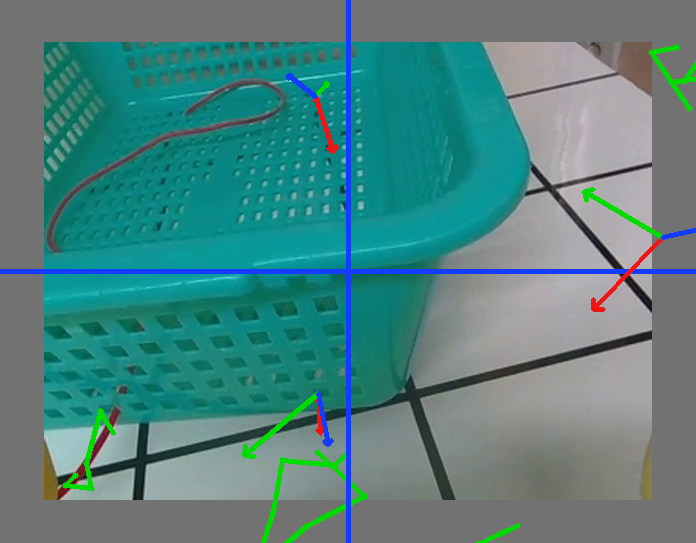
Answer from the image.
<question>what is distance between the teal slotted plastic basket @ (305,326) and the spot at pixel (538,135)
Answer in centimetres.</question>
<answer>23.3 cm or so.</answer>
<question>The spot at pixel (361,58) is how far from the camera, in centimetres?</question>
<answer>Roughly 41.6 cm from the viewpoint.</answer>
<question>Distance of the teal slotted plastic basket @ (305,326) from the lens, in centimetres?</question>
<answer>Estimated at 16.3 cm.</answer>
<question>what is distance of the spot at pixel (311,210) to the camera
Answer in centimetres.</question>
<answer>The camera is 31.2 cm from the spot at pixel (311,210).</answer>
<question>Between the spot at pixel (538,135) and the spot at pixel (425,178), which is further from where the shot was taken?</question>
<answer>I'd go with the spot at pixel (538,135).</answer>
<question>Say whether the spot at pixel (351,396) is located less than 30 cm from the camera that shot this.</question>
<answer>yep</answer>
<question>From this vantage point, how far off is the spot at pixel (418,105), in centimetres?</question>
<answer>Its depth is about 23.6 cm.</answer>
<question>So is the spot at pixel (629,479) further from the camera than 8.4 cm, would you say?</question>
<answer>yep</answer>
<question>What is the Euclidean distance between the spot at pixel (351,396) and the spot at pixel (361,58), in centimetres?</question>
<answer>Approximately 28.3 cm.</answer>
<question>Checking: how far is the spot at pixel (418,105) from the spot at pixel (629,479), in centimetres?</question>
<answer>Estimated: 14.9 cm.</answer>
